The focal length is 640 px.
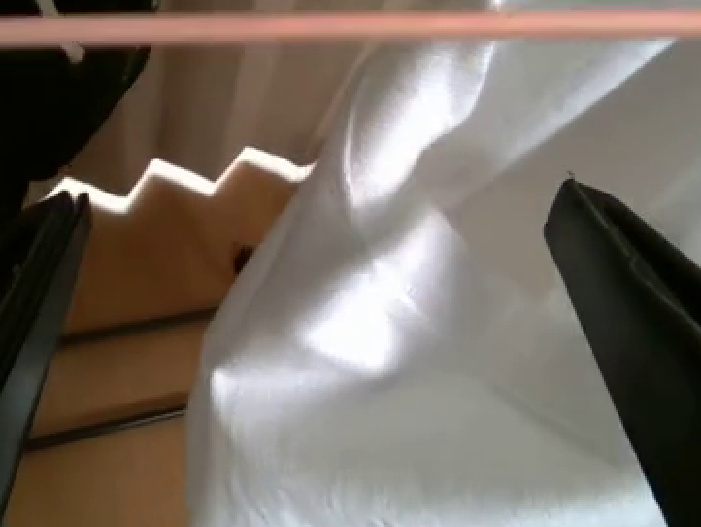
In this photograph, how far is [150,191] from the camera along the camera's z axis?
1250 mm

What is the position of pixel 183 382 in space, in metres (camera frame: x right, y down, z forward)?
(-0.296, 0.208, 1.093)

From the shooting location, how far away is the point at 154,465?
1.021 metres

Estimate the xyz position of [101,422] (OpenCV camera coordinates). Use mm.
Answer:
(-414, 265, 1017)

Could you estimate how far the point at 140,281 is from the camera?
3.780 feet

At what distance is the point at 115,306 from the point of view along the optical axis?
1.113 m

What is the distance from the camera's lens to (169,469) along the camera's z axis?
1025 mm

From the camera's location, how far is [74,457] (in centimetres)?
98.5

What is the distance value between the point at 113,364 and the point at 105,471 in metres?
0.178

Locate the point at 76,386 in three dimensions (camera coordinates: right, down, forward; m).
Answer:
(-0.465, 0.208, 1.031)

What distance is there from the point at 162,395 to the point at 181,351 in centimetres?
8.9

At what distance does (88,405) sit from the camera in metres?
1.024

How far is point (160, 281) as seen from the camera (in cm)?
116.6

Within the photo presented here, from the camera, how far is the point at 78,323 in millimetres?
1070
